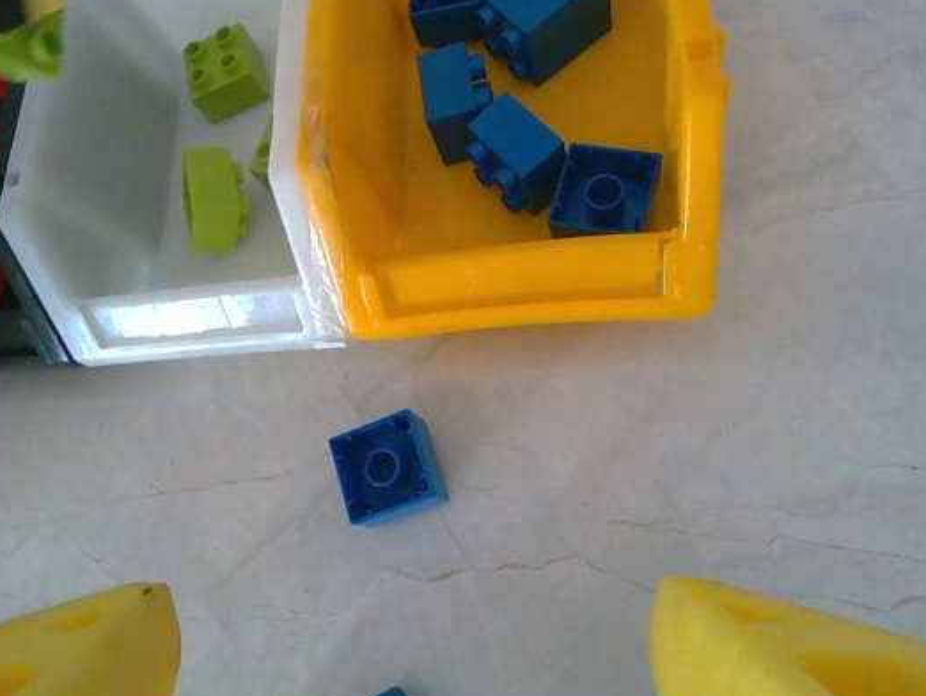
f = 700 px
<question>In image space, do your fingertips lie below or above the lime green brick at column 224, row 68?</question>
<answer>below</answer>
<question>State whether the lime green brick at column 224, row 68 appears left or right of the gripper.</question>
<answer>left</answer>
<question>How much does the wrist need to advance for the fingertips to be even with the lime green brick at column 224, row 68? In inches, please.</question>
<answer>10.6</answer>
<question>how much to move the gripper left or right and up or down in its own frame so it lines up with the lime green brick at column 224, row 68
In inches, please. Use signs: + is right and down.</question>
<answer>-3.2, -2.0</answer>
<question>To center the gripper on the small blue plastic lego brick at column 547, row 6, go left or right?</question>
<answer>right</answer>
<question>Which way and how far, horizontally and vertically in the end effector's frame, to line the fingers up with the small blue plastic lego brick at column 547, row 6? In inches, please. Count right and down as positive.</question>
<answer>2.0, -2.9</answer>
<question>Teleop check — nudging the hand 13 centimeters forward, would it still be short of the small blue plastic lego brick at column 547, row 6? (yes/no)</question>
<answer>yes</answer>
